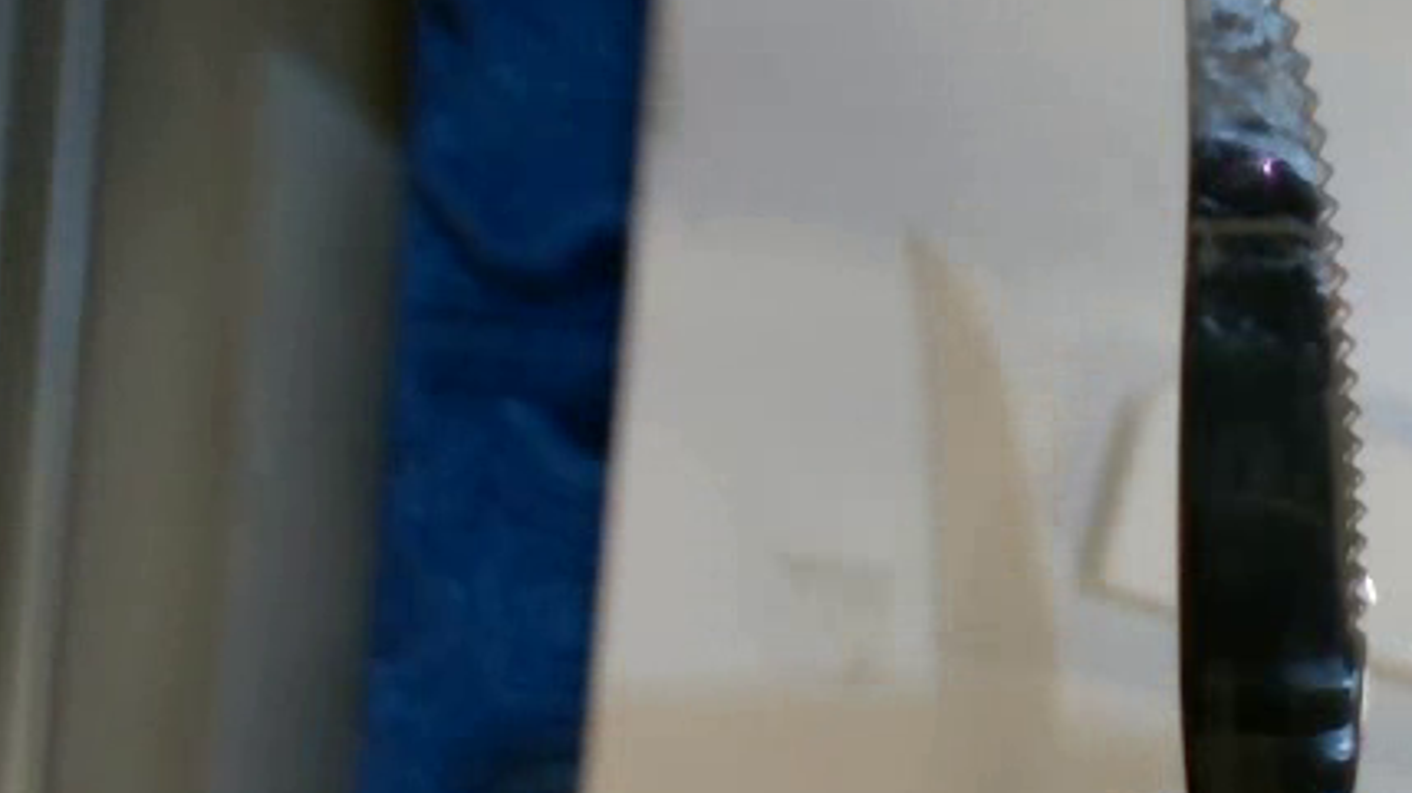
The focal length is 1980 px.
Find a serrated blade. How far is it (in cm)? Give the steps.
Position in the image: (1272, 564)
Edge pixels: (1183, 406), (1351, 406)
Apparent size = 1351 − 1183 = 168 px
True size ≈ 1.4 cm
Depth = focal length × true size ÷ apparent size = 1980 × 1.4 ÷ 168 = 16.5 cm
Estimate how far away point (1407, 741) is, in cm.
30.3
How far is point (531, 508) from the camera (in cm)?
53.6
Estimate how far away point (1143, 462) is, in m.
0.305
